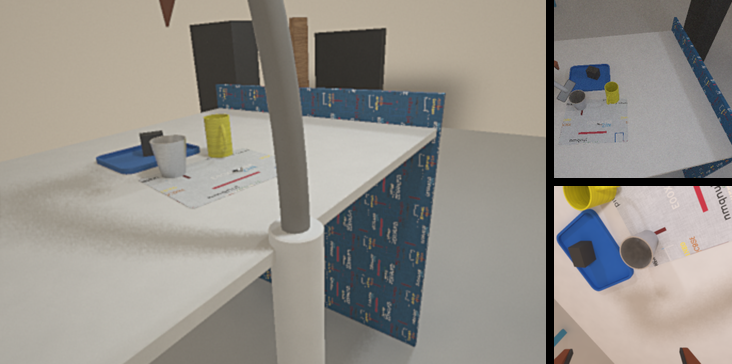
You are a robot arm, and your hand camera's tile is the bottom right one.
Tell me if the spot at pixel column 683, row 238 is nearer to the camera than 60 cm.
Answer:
yes
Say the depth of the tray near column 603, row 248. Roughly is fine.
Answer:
54 cm from the camera.
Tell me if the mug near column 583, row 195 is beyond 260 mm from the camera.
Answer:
yes
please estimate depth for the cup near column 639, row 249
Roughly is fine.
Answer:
It's roughly 48 cm from the lens.
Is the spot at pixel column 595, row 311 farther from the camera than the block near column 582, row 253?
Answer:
yes
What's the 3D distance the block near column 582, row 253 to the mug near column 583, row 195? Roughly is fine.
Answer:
Around 17 cm.
